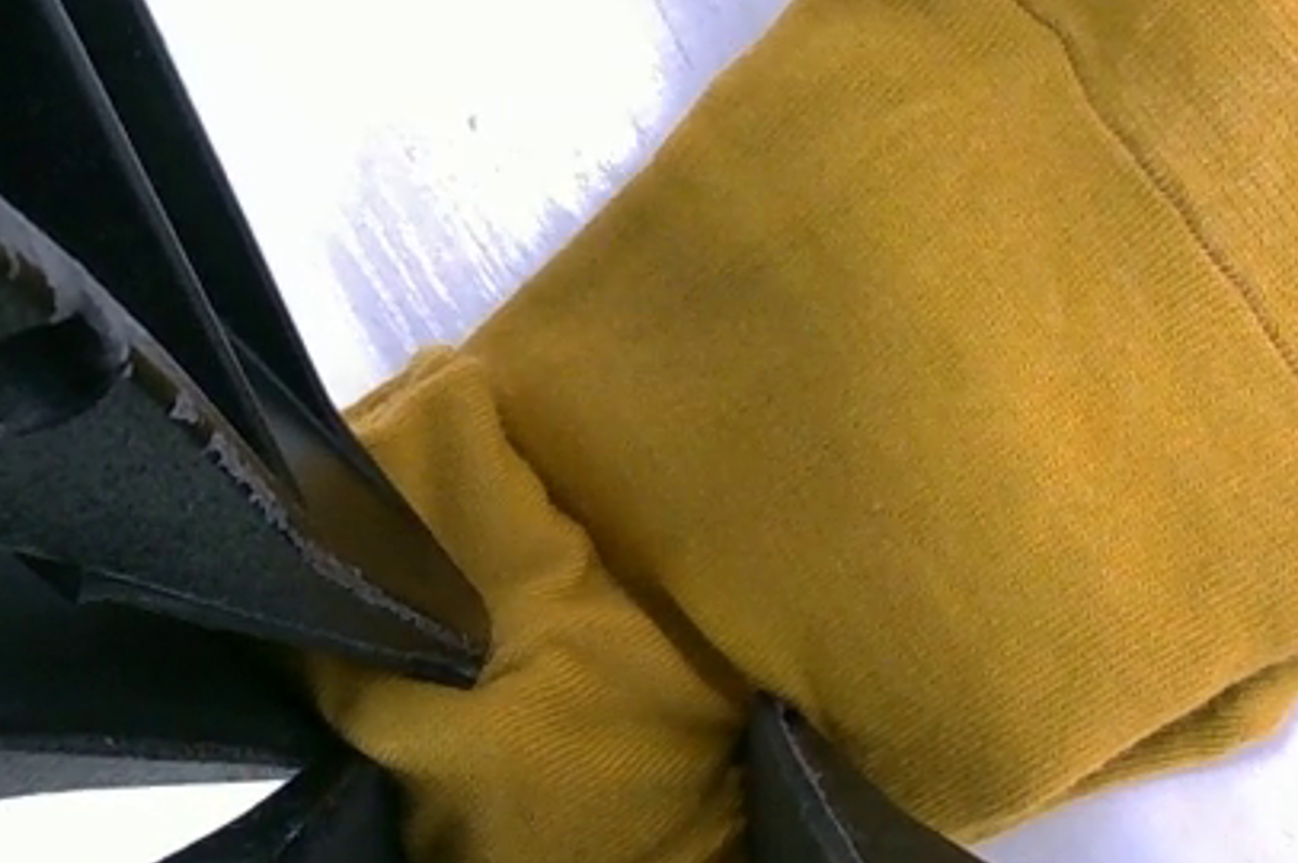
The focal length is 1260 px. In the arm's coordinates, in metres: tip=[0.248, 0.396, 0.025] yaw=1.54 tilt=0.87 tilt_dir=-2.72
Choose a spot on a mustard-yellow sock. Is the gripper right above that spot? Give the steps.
Mustard-yellow sock: at (1040, 349)
Going straight down, the gripper lands at: (592, 757)
Error right in the picture ≈ 0.050 m
Error up in the picture ≈ 0.046 m
Picture right, in the arm's axes = (cos(yaw), sin(yaw)) = (cos(1.54), sin(1.54)) = (0.031, 1.000)
Picture up, in the arm's axes = (-sin(yaw), cos(yaw)) = (-1.000, 0.031)
Move = error right × picture right + error up × picture up = 0.050 × (0.031, 1.000) + 0.046 × (-1.000, 0.031) = (-0.044, 0.051) m
New position = tip + move = (0.248, 0.396) + (-0.044, 0.051) = (0.204, 0.447) m
Distance to move = √((-0.044)² + 0.051²) = 0.067 m
Lined up (within 0.02 m)? 0.067 ≥ 0.02, so no
